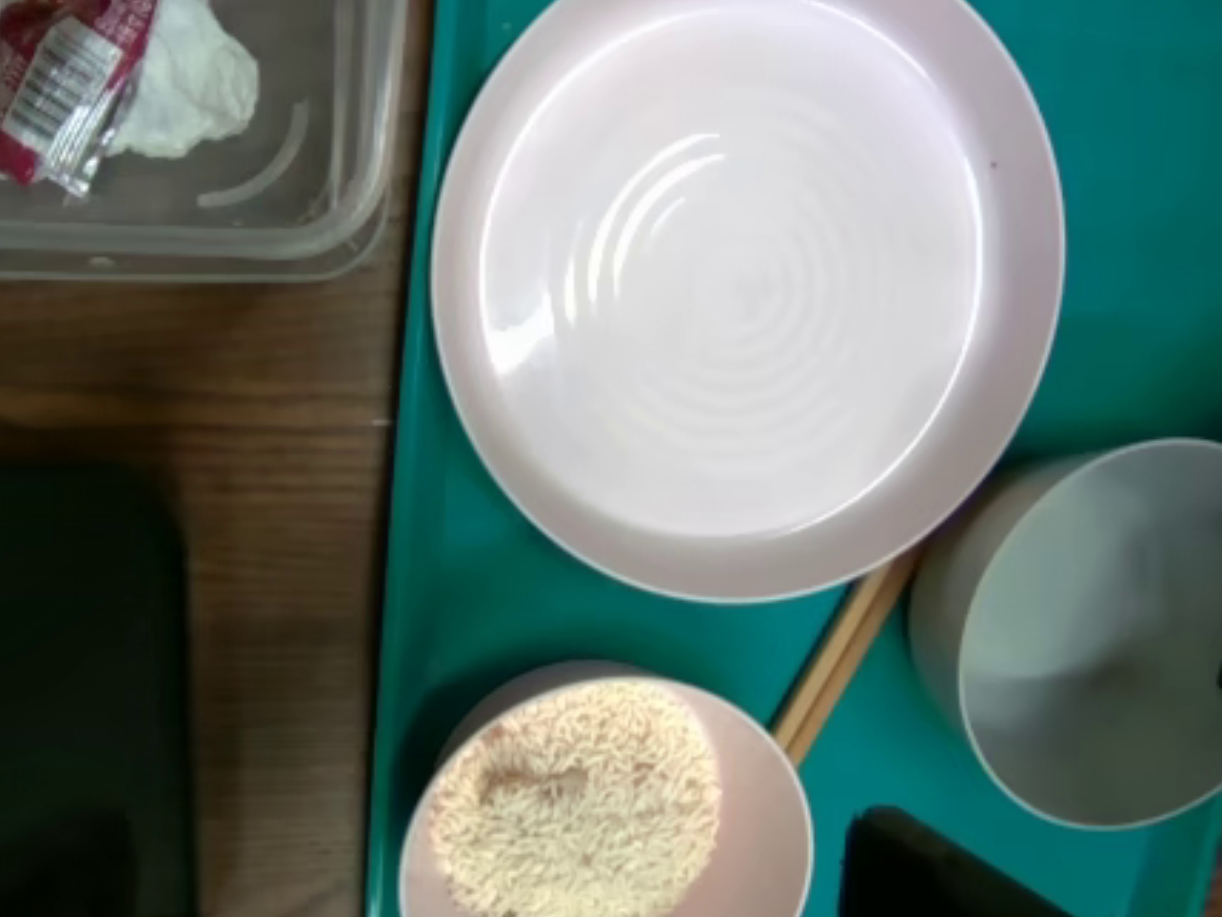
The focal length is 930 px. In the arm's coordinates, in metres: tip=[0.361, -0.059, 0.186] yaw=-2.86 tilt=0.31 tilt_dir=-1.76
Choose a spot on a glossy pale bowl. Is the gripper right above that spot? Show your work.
Glossy pale bowl: at (1123, 564)
Where the gripper would land: (401, 520)
Gap right in the image: about 0.246 m
Gap up in the image: about -0.020 m
Image right, in the arm's axes = (cos(yaw), sin(yaw)) = (cos(-2.86), sin(-2.86)) = (-0.961, -0.278)
Image up, in the arm's axes = (-sin(yaw), cos(yaw)) = (0.278, -0.961)
Move = gap right * image right + gap up * image up = 0.246 * (-0.961, -0.278) + (-0.020) * (0.278, -0.961) = (-0.242, -0.049) m
Target = tip + move = (0.361, -0.059) + (-0.242, -0.049) = (0.119, -0.108) m
Distance to move = sqrt((-0.242)^2 + (-0.049)^2) = 0.247 m
Lined up (within 0.02 m)? 0.247 >= 0.02, so no
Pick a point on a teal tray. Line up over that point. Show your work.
Teal tray: at (1217, 98)
Where the gripper would land: (401, 520)
Gap right in the image: about 0.256 m
Gap up in the image: about 0.130 m
Image right, in the arm's axes = (cos(yaw), sin(yaw)) = (cos(-2.86), sin(-2.86)) = (-0.961, -0.278)
Image up, in the arm's axes = (-sin(yaw), cos(yaw)) = (0.278, -0.961)
Move = gap right * image right + gap up * image up = 0.256 * (-0.961, -0.278) + 0.130 * (0.278, -0.961) = (-0.210, -0.196) m
Target = tip + move = (0.361, -0.059) + (-0.210, -0.196) = (0.151, -0.255) m
Distance to move = sqrt((-0.210)^2 + (-0.196)^2) = 0.287 m
Lined up before moving (within 0.02 m)? 0.287 >= 0.02, so no
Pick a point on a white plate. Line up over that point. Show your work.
White plate: at (749, 227)
Where the gripper would land: (401, 520)
Gap right in the image: about 0.102 m
Gap up in the image: about 0.086 m
Image right, in the arm's axes = (cos(yaw), sin(yaw)) = (cos(-2.86), sin(-2.86)) = (-0.961, -0.278)
Image up, in the arm's axes = (-sin(yaw), cos(yaw)) = (0.278, -0.961)
Move = gap right * image right + gap up * image up = 0.102 * (-0.961, -0.278) + 0.086 * (0.278, -0.961) = (-0.074, -0.111) m
Target = tip + move = (0.361, -0.059) + (-0.074, -0.111) = (0.287, -0.170) m
Distance to move = sqrt((-0.074)^2 + (-0.111)^2) = 0.133 m
Lined up before moving (within 0.02 m)? 0.133 >= 0.02, so no
